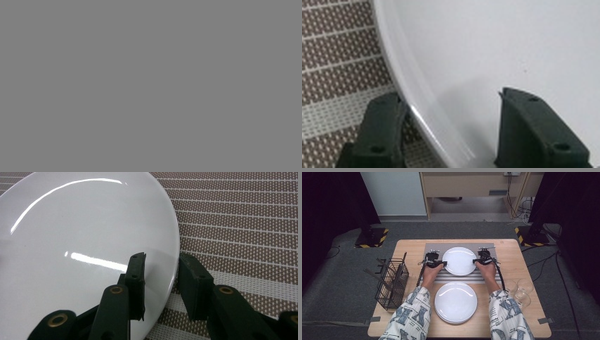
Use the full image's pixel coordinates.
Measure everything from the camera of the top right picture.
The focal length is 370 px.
Q1. distance from camera to the plate at pixel [566, 7]?
(A) 5.1 centimeters (B) 17.2 centimeters (C) 9.3 centimeters
A1. B

Q2. Which sits closer to the camera, point [331, 148] or point [470, 48], in this frame?
(A) point [331, 148] (B) point [470, 48]
A2. A

Q3. I want to know how far point [307, 100] is from the camera.
(A) 6.0 centimeters (B) 22.6 centimeters (C) 11.6 centimeters (D) 44.1 centimeters
A3. C

Q4. Tell me the distance between the camera and point [498, 107].
(A) 6.2 centimeters (B) 12.1 centimeters (C) 23.7 centimeters
A4. B

Q5. Estimate the distance from the camera to point [320, 65].
(A) 20.2 centimeters (B) 12.3 centimeters
A5. B

Q6. Would you say point [313, 28] sits under 32 centimeters away from the camera?
(A) Yes (B) No
A6. A

